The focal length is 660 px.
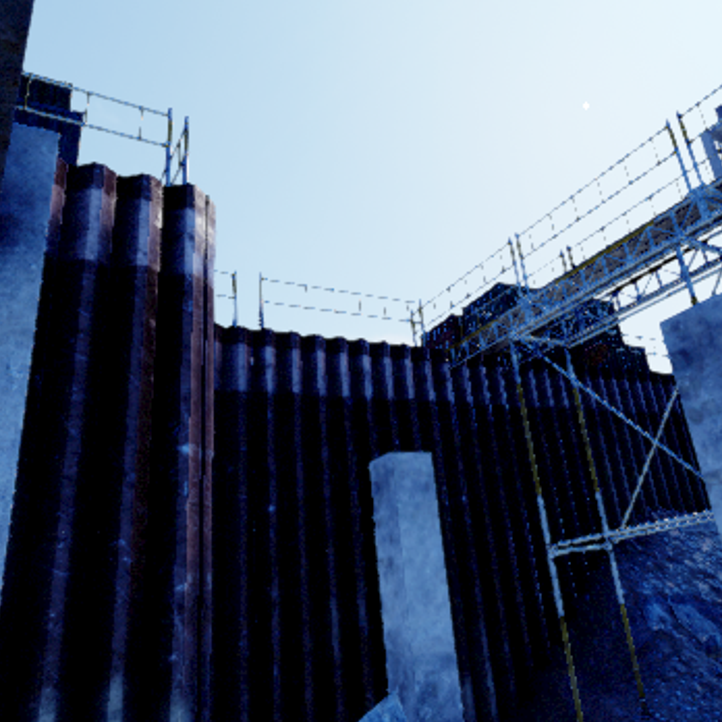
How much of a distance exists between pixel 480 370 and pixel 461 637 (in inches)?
215

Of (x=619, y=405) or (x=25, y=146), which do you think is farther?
(x=619, y=405)

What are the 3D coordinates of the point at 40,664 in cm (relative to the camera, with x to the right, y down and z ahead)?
(-254, 244, 624)

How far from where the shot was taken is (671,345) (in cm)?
507

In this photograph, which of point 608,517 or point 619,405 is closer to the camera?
point 608,517

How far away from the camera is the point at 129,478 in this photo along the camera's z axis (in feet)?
22.9

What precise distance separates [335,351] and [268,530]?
3591 mm

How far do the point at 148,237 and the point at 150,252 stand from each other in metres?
0.17

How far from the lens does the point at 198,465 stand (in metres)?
7.43

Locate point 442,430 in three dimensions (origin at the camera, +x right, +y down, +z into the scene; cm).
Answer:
(184, 139, 1407)

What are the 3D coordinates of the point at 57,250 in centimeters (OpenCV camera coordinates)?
(-312, -123, 752)

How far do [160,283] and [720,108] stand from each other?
178 ft

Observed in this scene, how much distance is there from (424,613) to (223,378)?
5753 millimetres

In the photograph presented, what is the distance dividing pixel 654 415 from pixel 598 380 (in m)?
2.17

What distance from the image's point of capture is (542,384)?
15.8 m

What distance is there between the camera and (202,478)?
24.4 ft

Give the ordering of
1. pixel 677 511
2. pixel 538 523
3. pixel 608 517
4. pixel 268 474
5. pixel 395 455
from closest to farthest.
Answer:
pixel 395 455
pixel 268 474
pixel 538 523
pixel 608 517
pixel 677 511

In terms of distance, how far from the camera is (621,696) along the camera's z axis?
39.5ft

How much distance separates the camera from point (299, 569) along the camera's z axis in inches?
458

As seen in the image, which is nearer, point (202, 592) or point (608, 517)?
point (202, 592)

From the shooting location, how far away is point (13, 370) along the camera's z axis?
2346 mm

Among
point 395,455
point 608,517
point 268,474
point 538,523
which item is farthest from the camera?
point 608,517

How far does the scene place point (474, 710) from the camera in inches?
481
